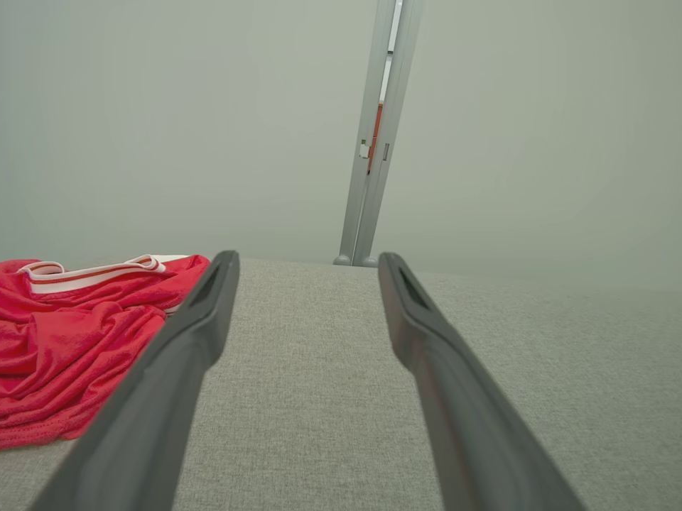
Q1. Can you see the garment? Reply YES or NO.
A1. YES

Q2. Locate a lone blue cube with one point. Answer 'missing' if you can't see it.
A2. missing

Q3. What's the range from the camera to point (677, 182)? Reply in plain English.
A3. Looks like 0.834 m.

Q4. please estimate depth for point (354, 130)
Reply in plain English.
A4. It's 0.693 m away.

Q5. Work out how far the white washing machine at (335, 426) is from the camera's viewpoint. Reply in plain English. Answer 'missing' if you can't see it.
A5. missing

